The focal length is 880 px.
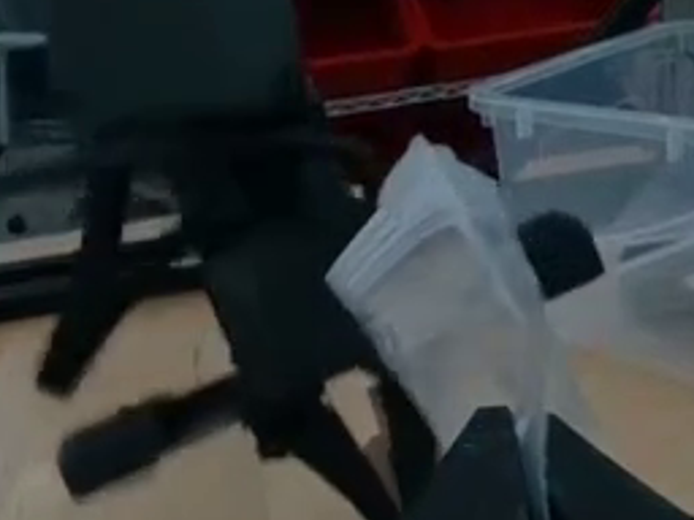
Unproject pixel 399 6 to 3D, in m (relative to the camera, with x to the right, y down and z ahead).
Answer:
(0.126, -0.578, 2.035)

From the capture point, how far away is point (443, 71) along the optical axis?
1984 millimetres

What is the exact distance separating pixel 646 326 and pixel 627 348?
17 mm

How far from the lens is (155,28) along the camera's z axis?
226 mm

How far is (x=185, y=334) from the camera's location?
1.994 ft

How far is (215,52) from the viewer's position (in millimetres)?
227

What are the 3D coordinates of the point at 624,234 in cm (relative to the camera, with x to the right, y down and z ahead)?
(15.3, -1.4, 46.9)

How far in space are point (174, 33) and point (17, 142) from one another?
3151 mm

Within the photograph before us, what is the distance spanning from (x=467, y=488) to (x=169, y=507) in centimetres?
37.5

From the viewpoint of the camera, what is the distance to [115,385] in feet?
1.811

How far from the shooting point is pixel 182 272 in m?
0.668

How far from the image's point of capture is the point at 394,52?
6.440 ft

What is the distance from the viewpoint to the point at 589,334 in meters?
0.507

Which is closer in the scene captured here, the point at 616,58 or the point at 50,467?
the point at 50,467

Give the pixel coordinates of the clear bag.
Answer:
(470, 361)

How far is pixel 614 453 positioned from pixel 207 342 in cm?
28.5

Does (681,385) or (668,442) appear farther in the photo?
(681,385)

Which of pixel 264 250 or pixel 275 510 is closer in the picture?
pixel 264 250
